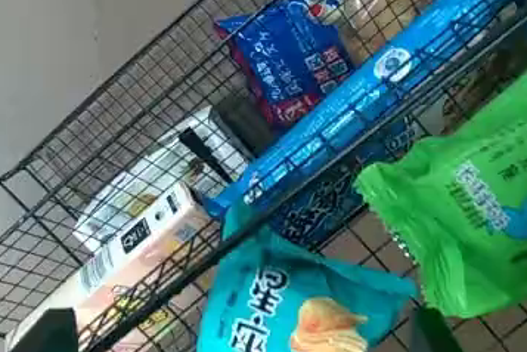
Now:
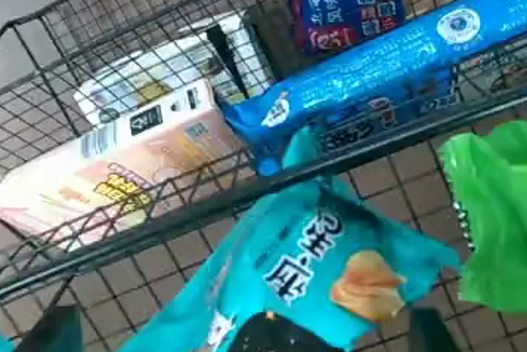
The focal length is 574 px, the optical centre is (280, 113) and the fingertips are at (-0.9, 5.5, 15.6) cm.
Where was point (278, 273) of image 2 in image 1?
[238, 337]
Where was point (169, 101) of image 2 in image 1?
[152, 211]
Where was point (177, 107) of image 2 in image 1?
[161, 215]
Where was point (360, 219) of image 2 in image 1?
[310, 269]
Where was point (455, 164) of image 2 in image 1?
[374, 194]
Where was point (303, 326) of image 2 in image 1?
out of view
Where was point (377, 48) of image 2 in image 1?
[327, 106]
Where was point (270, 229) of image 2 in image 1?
[221, 298]
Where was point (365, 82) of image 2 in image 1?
[325, 141]
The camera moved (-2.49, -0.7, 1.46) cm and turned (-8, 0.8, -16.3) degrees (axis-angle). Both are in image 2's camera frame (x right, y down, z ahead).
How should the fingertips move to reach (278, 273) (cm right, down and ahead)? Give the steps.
In image 1: (238, 337)
Lens distortion: small
Without the rotation = (238, 337) rotated by (8, -0.8, 16.3) degrees = (184, 229)
Shift in x = 184 - 278 = -94 px
Pixels from centre = 184 - 280 = -96 px
Depth = (focal length * move right - pixels from centre * move ahead) / shift = (574 * (-2.49) - (-96) * 1.46) / (-94) = (-1429.26 - (-140.16)) / (-94) = -1289.1 / (-94) = 13.7 cm
Right of the camera = (x - centre x) * depth / focal length = (278 - 280) * 13.7 / 574 = 0.0 cm
Down from the camera = (y - centre y) * depth / focal length = (273 - 113) * 13.7 / 574 = 3.8 cm
From the fingertips = (right, down, depth) - fingertips = (0.0, 3.8, 13.7) - (-0.9, 5.5, 15.6) = (0.9, -1.7, -1.9) cm
Between the fingers? no
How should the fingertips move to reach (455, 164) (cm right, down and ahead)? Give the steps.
In image 1: (374, 194)
Lens distortion: small
Without the rotation = (374, 194) rotated by (8, -0.8, 16.3) degrees = (350, 136)
Shift in x = 350 - 455 = -105 px
Pixels from centre = 350 - 280 = 70 px
Depth = (focal length * move right - pixels from centre * move ahead) / shift = (574 * (-2.49) - 70 * 1.46) / (-105) = (-1429.26 - 102.2) / (-105) = -1531.46 / (-105) = 14.6 cm
Right of the camera = (x - centre x) * depth / focal length = (455 - 280) * 14.6 / 574 = 4.5 cm
Down from the camera = (y - centre y) * depth / focal length = (164 - 113) * 14.6 / 574 = 1.3 cm
From the fingertips = (right, down, depth) - fingertips = (4.5, 1.3, 14.6) - (-0.9, 5.5, 15.6) = (5.4, -4.2, -1.0) cm
Between the fingers? no
